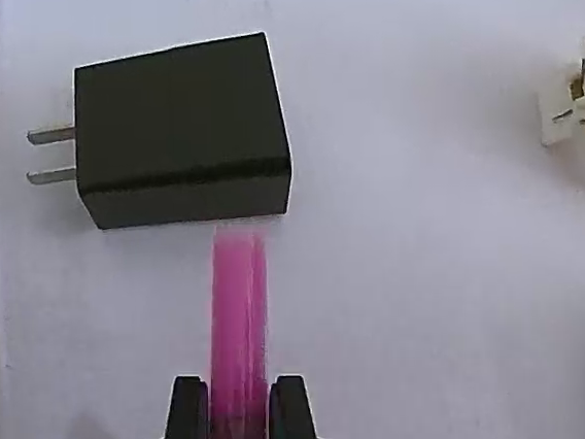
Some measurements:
If the camera pans steadily, which direction, right or left, keeps the black charger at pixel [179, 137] in view the longest?
left
With columns numbered from the left edge, is the column shift that would bring the black charger to the centre positive or negative?
positive
